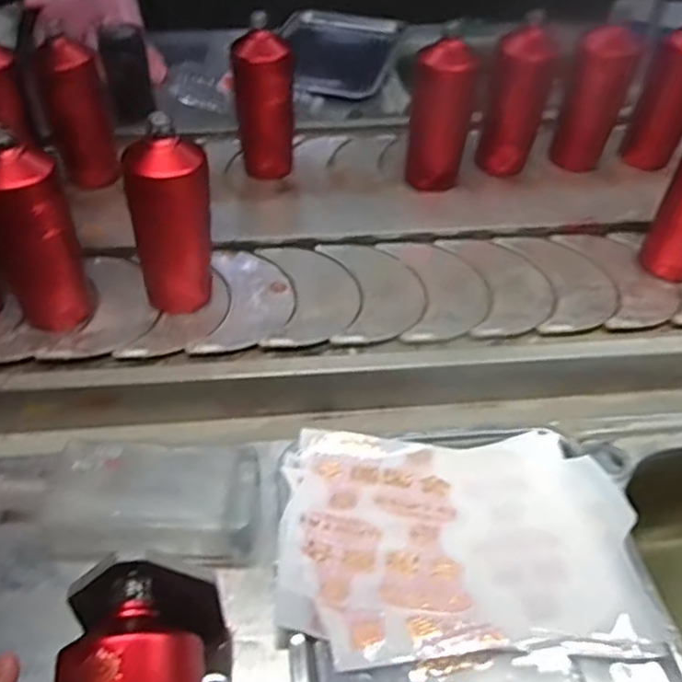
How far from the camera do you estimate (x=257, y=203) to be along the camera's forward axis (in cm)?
86.5

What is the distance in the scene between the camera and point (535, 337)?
702 millimetres

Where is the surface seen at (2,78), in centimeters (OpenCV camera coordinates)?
(-42.8, -33.2, 77.5)

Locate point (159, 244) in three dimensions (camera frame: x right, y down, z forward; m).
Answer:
(-0.193, -0.103, 0.663)

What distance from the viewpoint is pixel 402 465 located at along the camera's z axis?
592mm

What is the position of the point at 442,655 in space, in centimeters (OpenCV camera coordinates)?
(7.5, 23.5, 48.2)

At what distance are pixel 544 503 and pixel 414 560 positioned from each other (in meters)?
0.13

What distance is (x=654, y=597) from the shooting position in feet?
1.69

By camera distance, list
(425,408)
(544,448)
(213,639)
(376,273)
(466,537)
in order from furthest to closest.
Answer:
(376,273) → (425,408) → (544,448) → (466,537) → (213,639)

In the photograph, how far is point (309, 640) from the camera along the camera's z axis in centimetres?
47.1

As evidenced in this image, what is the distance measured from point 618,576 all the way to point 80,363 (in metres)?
0.53

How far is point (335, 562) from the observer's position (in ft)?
1.72

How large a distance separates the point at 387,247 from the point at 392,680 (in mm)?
506

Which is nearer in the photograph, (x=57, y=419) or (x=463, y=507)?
(x=463, y=507)

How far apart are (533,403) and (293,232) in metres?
0.36

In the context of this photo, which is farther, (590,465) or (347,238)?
(347,238)

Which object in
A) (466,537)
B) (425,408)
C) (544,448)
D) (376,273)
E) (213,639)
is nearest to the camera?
(213,639)

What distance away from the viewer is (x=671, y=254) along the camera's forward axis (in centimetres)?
77.1

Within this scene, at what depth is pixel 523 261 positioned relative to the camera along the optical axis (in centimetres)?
80.2

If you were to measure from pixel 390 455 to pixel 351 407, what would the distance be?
0.10 m

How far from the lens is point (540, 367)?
2.240 feet

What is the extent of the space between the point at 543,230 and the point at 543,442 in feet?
1.13

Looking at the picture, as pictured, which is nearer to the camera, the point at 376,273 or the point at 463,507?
the point at 463,507
